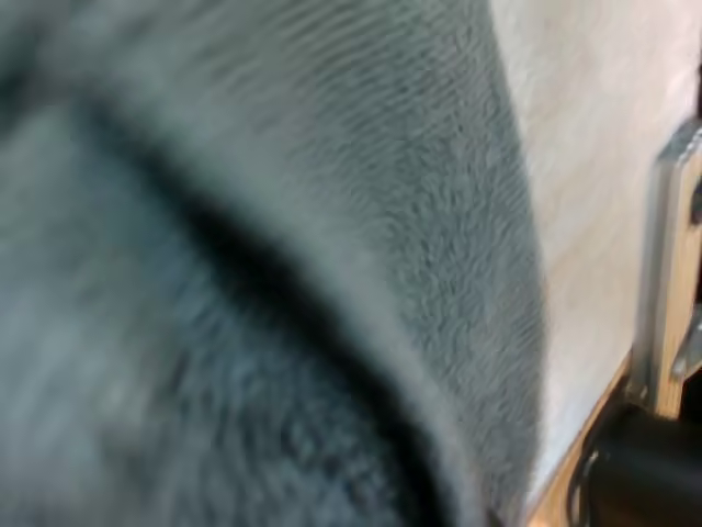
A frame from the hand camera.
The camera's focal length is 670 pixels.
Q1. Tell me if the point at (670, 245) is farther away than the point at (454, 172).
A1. Yes

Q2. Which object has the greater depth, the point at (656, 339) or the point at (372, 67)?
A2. The point at (656, 339)

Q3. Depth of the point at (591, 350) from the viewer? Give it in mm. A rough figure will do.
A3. Roughly 348 millimetres

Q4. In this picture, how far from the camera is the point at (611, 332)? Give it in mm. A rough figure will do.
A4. Roughly 370 millimetres

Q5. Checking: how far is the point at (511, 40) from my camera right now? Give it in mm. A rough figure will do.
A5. Roughly 161 millimetres

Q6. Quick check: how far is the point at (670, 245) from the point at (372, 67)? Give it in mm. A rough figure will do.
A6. Roughly 310 millimetres

